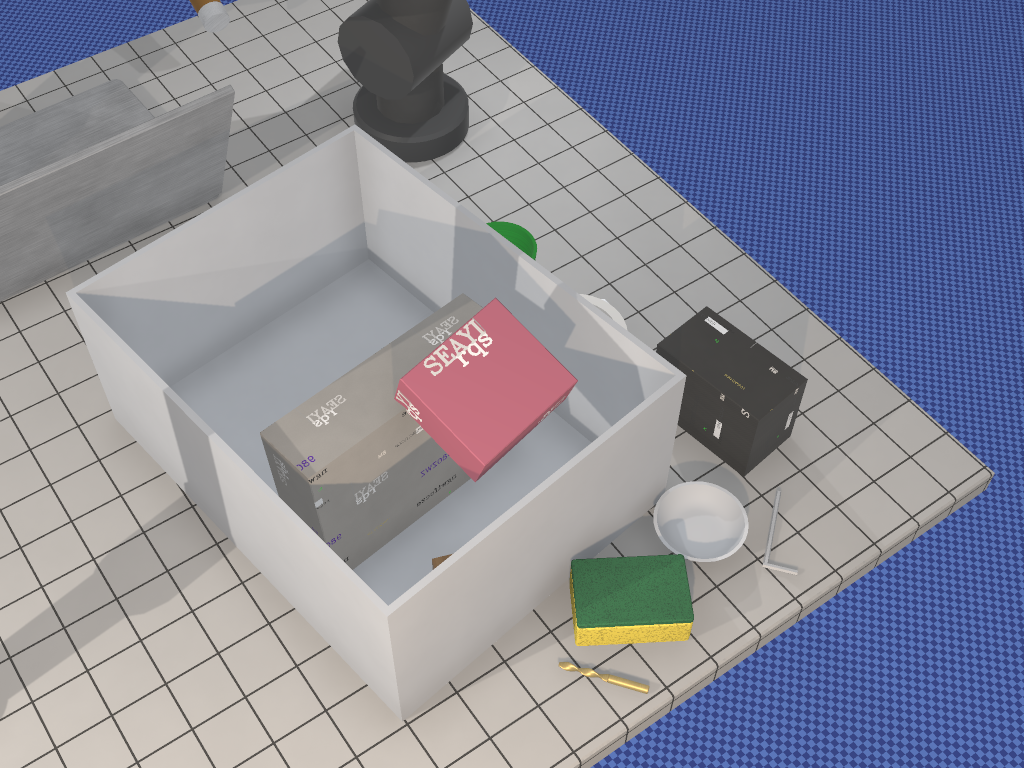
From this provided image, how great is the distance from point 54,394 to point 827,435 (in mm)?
709

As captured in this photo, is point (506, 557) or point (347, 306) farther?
point (347, 306)

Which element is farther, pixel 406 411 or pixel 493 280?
pixel 493 280

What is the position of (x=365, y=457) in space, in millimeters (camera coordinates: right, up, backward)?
(-113, -56, -984)

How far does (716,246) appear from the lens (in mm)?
1305

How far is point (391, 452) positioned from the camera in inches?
39.62

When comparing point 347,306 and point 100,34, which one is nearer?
point 347,306

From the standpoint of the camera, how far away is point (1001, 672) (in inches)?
70.15

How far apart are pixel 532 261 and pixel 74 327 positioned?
474mm

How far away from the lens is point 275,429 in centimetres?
97.8

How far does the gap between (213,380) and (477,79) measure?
1.651 feet

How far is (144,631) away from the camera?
1.03 meters

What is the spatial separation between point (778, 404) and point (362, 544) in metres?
0.37

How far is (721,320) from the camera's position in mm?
1131

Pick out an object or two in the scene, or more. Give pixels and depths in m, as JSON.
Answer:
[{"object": "sponge", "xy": [630, 600], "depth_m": 1.011}, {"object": "bowl", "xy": [700, 521], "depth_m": 1.096}]

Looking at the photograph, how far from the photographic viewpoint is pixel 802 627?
1.82m

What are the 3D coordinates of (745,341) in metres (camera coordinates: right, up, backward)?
(0.204, 0.037, -1.116)

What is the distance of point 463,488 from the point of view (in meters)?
1.12
